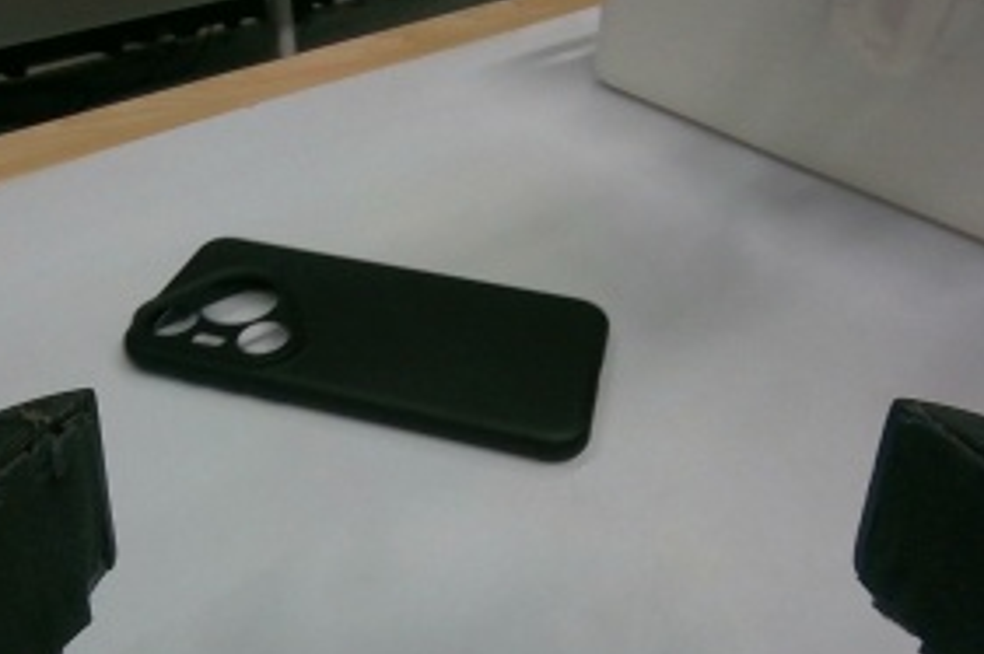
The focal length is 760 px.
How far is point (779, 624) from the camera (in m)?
0.199
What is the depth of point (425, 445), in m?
0.242
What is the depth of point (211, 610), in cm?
20.0
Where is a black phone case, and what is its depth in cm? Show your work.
Location: (390, 347)
Endpoints: (149, 304), (597, 386)
Size in the image = √((597 - 149)² + (386 - 304)²) = 455 px
Physical size ≈ 16.0 cm
Distance = focal length × physical size / size in the image = 760 × 16.0 / 455 = 26.7 cm
